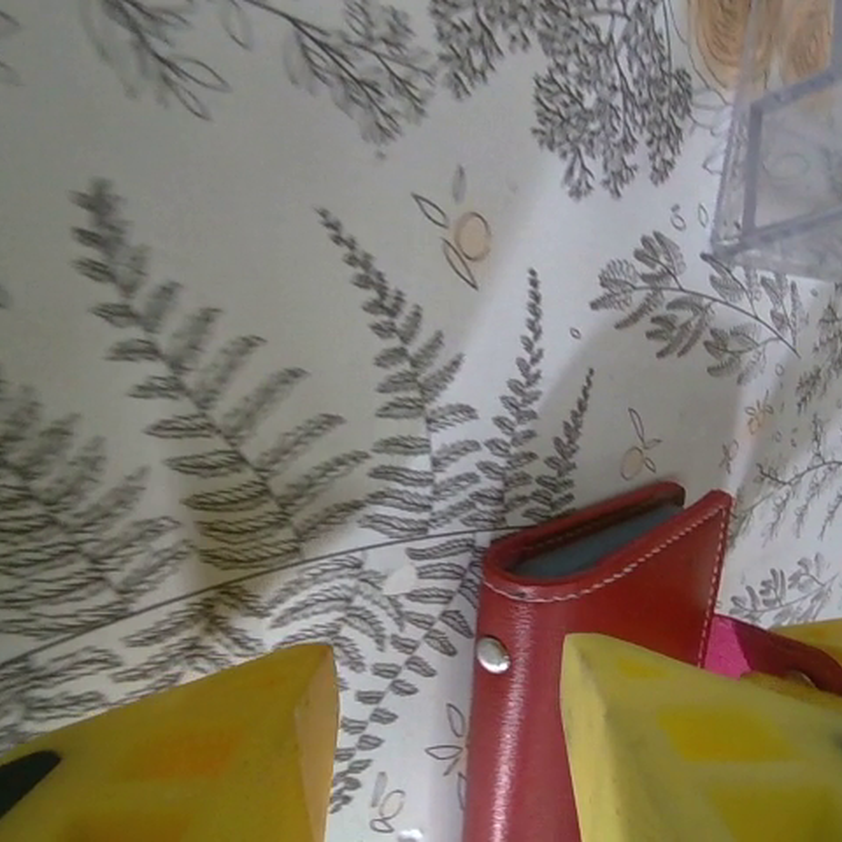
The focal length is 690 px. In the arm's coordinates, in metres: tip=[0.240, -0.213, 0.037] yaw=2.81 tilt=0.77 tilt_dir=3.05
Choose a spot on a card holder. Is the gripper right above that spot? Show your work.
Card holder: pixel (625, 569)
Going straight down, the gripper lands at: (350, 607)
Offset right in the picture ≈ 0.047 m
Offset up in the picture ≈ -0.003 m
Picture right, in the arm's axes = (cos(yaw), sin(yaw)) = (cos(2.81), sin(2.81)) = (-0.946, 0.326)
Picture up, in the arm's axes = (-sin(yaw), cos(yaw)) = (-0.326, -0.946)
Move = offset right · picture right + offset up · picture up = 0.047 · (-0.946, 0.326) + (-0.003) · (-0.326, -0.946) = (-0.043, 0.018) m
Goal = tip + move = (0.240, -0.213) + (-0.043, 0.018) = (0.197, -0.195) m
Distance to move = √((-0.043)² + 0.018²) = 0.047 m
Lined up (within 0.02 m)? 0.047 ≥ 0.02, so no
